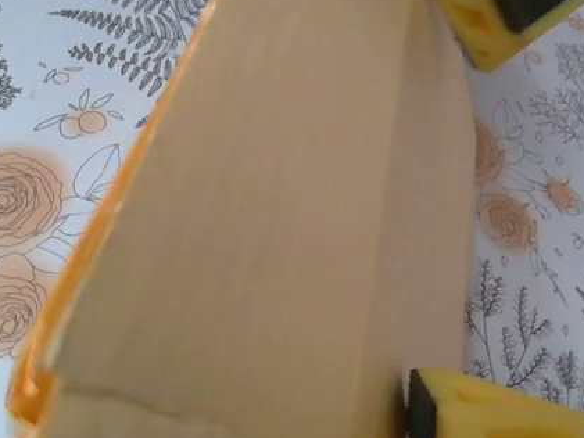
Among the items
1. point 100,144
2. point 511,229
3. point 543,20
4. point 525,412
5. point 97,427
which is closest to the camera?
point 97,427

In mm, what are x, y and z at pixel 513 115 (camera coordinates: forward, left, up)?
(270, -115, 53)

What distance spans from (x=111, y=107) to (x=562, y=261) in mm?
206

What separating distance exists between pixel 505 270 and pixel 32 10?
23.2 cm

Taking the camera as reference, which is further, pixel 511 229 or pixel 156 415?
pixel 511 229

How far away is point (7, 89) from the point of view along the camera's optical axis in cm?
21.5

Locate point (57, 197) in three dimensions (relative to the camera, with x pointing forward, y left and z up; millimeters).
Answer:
(201, 85, 8)

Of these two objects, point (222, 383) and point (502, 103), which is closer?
point (222, 383)

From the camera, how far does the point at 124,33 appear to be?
0.239m

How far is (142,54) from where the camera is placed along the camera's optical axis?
23.6 cm

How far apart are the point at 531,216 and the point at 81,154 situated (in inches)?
7.72

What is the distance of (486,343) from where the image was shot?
213 mm

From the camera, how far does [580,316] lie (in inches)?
8.94

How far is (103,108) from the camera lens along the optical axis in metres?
0.221

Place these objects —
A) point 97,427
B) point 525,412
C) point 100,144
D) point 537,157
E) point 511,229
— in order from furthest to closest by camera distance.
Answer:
point 537,157
point 511,229
point 100,144
point 525,412
point 97,427

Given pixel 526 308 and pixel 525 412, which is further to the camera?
pixel 526 308

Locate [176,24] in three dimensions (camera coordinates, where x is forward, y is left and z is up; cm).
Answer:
(24.8, 5.3, 9.0)

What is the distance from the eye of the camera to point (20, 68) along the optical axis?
0.220 metres

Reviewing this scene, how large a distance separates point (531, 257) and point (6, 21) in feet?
0.811

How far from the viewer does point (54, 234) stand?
0.640 feet

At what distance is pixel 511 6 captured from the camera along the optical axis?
0.094 meters

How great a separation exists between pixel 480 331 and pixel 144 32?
0.193 metres

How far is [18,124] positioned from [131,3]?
0.258ft
